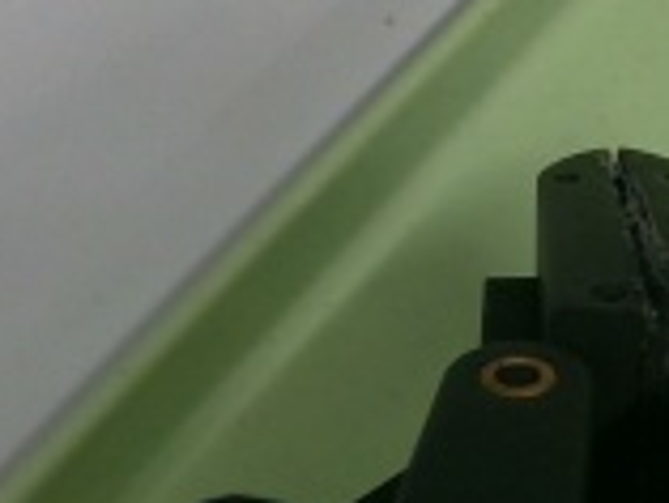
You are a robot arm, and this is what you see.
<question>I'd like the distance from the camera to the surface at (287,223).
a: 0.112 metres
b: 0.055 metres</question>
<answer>a</answer>
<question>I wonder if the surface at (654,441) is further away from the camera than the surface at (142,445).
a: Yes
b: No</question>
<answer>b</answer>
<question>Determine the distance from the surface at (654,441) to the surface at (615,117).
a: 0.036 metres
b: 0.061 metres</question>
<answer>b</answer>
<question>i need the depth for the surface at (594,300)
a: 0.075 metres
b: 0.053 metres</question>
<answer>a</answer>
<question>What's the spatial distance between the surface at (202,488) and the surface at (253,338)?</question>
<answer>0.017 metres</answer>
